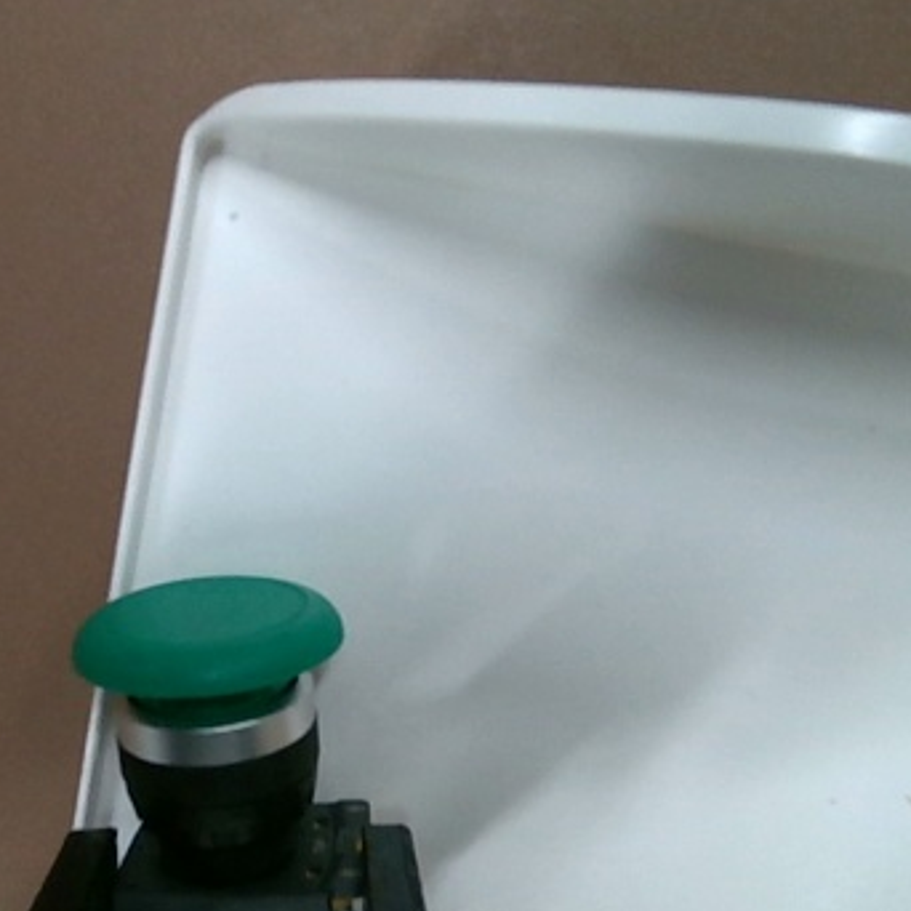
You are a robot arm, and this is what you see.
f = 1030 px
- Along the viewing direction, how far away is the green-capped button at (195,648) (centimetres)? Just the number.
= 13.7
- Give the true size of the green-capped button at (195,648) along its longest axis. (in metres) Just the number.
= 0.036
